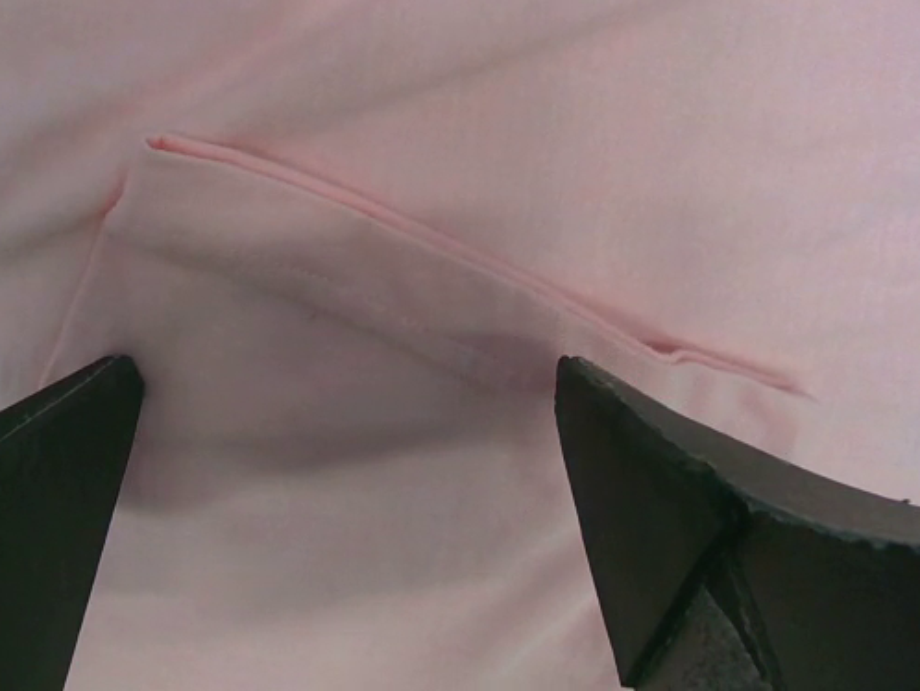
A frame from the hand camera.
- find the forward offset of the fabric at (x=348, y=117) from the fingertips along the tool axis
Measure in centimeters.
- 3.5 centimeters.
